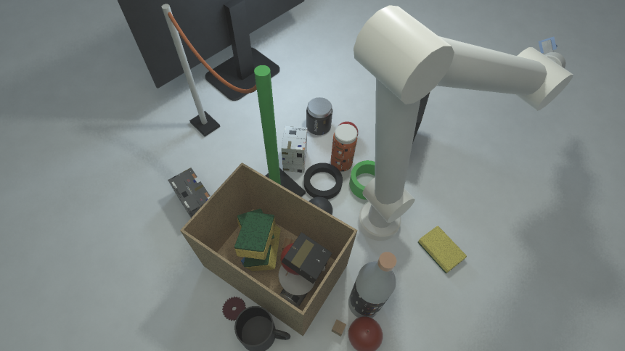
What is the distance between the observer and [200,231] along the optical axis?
0.841 meters

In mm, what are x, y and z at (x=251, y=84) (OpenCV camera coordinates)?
(-205, -306, 1282)

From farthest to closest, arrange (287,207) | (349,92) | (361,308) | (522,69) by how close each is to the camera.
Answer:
(349,92)
(287,207)
(361,308)
(522,69)

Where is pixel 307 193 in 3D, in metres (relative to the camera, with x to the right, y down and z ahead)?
(-0.015, 0.050, 1.076)

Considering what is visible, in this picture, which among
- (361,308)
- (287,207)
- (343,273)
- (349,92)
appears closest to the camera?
(361,308)

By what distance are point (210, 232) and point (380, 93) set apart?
54.8cm

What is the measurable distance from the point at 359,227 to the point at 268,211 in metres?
0.246

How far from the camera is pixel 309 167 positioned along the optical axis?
44.21 inches

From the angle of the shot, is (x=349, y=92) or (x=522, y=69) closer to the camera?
(x=522, y=69)

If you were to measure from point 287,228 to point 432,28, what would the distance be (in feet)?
3.280

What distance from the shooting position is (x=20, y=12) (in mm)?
1473

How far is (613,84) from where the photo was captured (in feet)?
4.375

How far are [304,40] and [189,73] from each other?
558 mm

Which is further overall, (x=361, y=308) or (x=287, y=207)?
(x=287, y=207)

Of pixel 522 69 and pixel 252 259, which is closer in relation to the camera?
pixel 522 69

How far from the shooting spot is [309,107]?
1.120m

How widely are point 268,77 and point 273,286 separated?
0.509 m

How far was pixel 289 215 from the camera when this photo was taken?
92.1 cm

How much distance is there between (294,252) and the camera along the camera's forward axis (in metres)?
0.799

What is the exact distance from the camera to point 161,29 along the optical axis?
0.977 meters

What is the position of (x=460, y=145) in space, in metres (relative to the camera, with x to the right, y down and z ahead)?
(0.454, -0.092, 1.178)

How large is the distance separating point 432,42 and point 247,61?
3.009 ft

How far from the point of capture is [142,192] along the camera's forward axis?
1065mm
